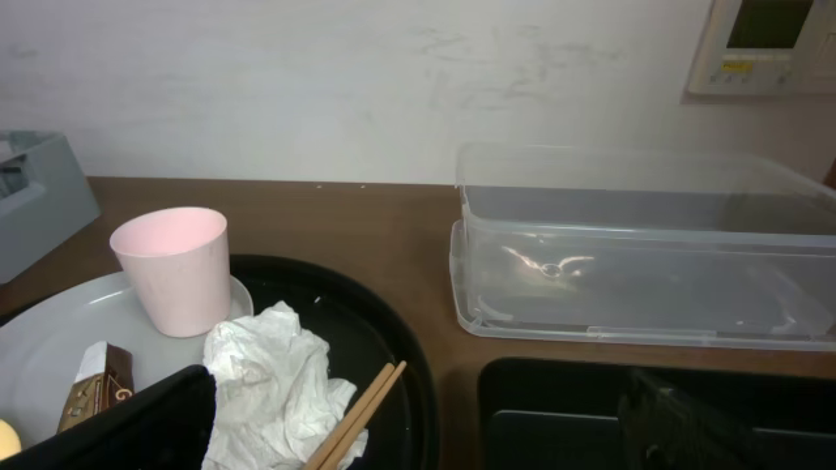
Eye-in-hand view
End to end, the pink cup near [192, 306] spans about 10 centimetres.
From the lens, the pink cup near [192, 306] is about 31 centimetres away.
